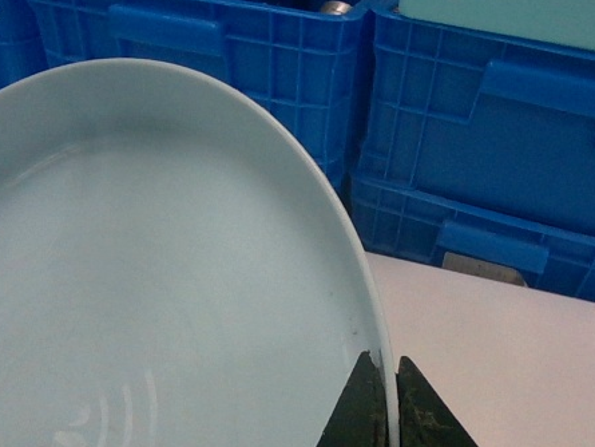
Now find how far the blue tray @ (185, 84) is from the point at (173, 276).
(A) 45 mm
(B) 97 mm
=> A
Now find how far the point at (309, 296) is from the point at (494, 192).
(A) 423 mm
(B) 1520 mm
(C) 802 mm
(D) 2881 mm
=> A
Now find how far the point at (131, 287) is from the point at (461, 184).
(A) 416 mm
(B) 864 mm
=> A
Now find how far the point at (179, 6) is from the point at (30, 395).
(A) 604 mm
(B) 393 mm
=> B
Of the two, the point at (461, 184) and the blue tray @ (185, 84), which is closest to the camera?
(A) the blue tray @ (185, 84)
(B) the point at (461, 184)
=> A
The point at (131, 287) is how far from the camera?
(A) 136 mm
(B) 243 mm
=> A
